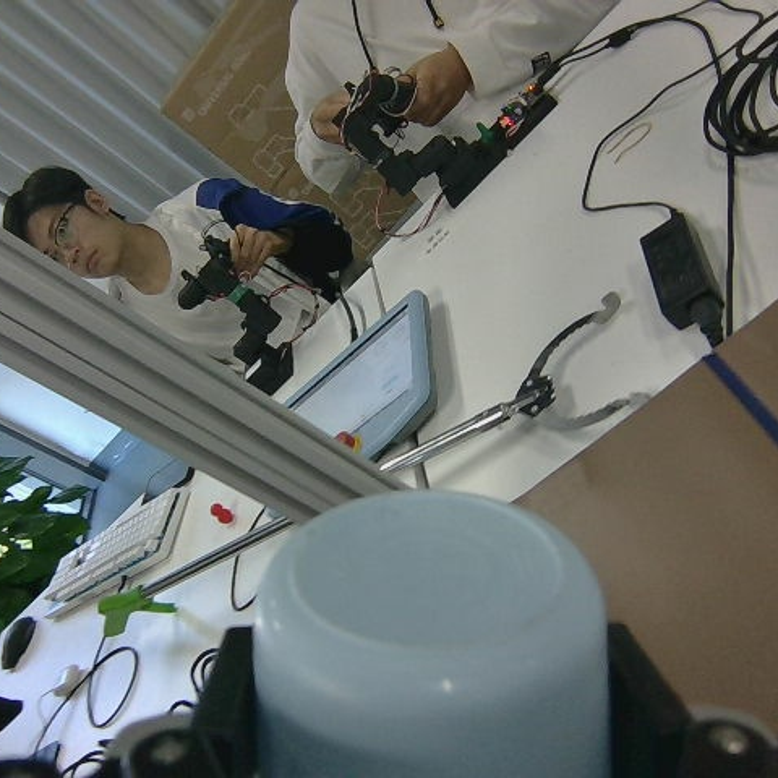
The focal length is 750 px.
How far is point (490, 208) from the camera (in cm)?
101.3
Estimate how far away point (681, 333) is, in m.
0.655
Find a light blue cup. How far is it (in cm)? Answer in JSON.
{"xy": [431, 624], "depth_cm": 10.8}
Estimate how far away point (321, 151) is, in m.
1.498
